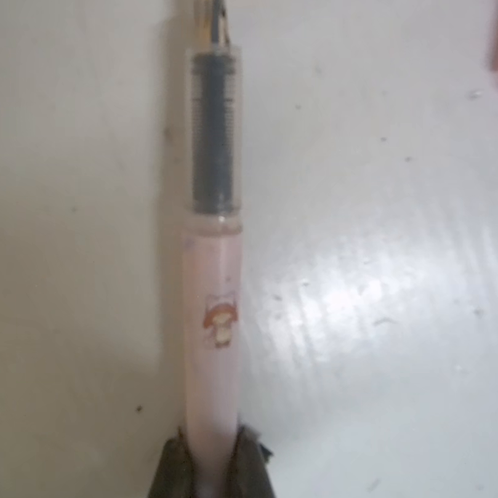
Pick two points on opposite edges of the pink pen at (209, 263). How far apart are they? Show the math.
True size ≈ 1.1 cm
Opposite edges: (183, 263), (240, 263)
Apparent size = 240 − 183 = 57 px
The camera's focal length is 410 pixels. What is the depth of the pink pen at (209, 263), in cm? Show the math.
Depth = focal length × true size / apparent size = 410 × 1.1 / 57 = 7.9 cm
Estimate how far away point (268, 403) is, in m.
0.096
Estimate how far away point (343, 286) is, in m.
0.091
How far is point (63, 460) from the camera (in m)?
0.094
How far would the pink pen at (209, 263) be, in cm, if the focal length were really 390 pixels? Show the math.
Depth = focal length × true size / apparent size = 390 × 1.1 / 57 = 7.5 cm
